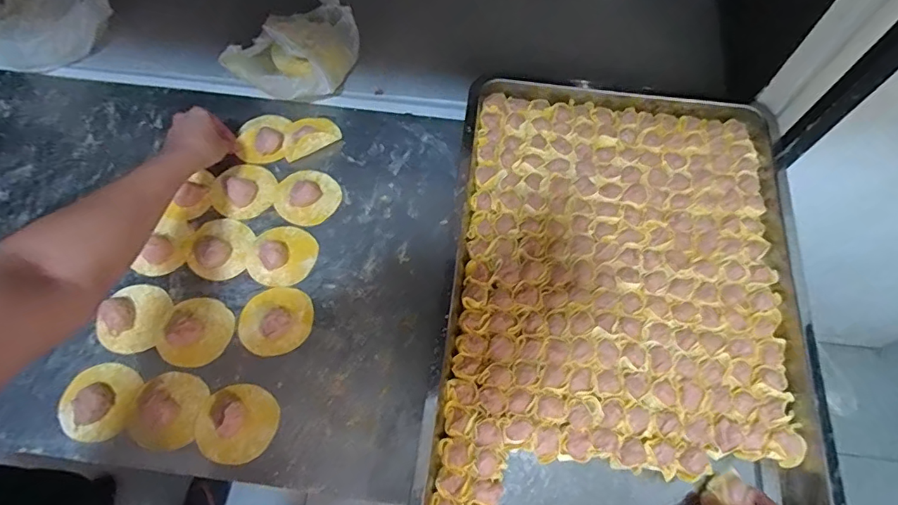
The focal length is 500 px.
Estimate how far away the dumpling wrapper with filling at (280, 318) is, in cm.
56.3
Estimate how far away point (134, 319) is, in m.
0.543
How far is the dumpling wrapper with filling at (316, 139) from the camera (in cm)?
65.5
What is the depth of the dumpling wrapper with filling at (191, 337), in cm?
55.5
